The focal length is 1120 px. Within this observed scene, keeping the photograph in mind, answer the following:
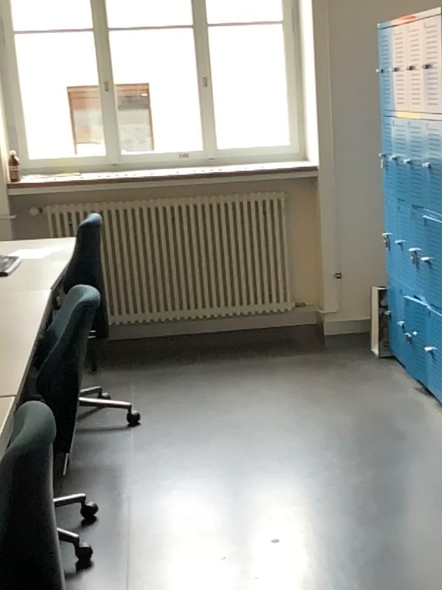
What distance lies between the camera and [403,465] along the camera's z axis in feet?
14.1

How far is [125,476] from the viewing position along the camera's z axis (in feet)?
14.4

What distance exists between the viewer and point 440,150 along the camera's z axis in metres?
4.46

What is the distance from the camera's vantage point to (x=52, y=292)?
175 inches

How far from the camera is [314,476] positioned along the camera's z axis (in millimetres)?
4250

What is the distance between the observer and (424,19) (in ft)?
15.7
